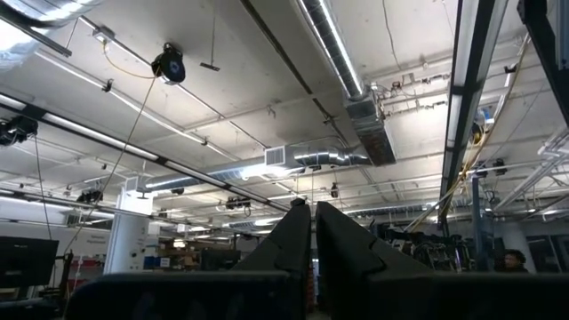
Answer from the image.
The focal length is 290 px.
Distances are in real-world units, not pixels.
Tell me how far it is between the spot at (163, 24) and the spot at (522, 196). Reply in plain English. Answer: I get 5.35 m.
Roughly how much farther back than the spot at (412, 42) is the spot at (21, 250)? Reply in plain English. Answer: Approximately 0.50 m.
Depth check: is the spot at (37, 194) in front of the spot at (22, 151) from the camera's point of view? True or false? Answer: false
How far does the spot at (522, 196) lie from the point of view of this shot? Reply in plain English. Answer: I'd say 4.42 m.
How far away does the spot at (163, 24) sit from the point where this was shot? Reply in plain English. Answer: 2.09 m, roughly.
